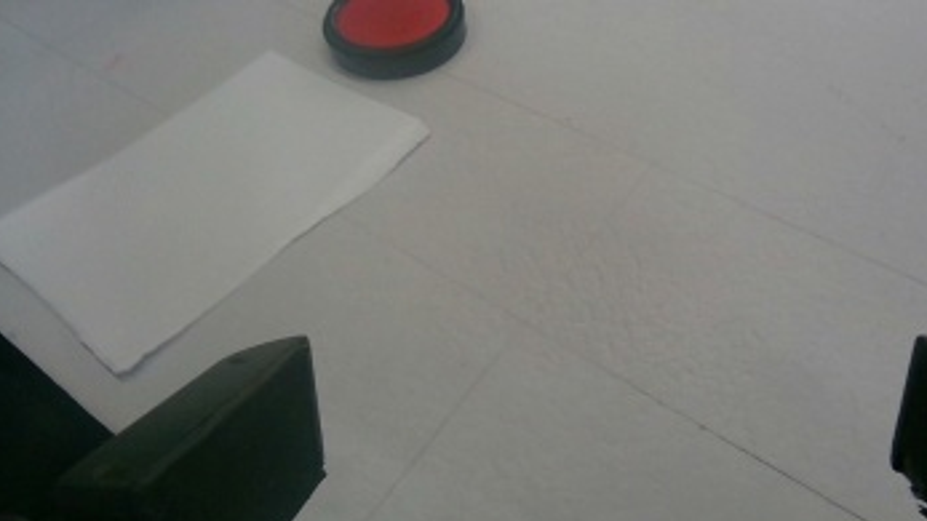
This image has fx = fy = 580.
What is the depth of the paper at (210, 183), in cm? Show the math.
Actual size: about 14.7 cm
Edge pixels: (51, 303), (339, 86)
Size in the image = sqrt((339 - 51)^2 + (303 - 86)^2) = 361 px
Depth = focal length * actual size / size in the image = 580 * 14.7 / 361 = 23.6 cm
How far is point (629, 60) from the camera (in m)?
0.277
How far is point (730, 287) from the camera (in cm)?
20.9
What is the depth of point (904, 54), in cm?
27.3
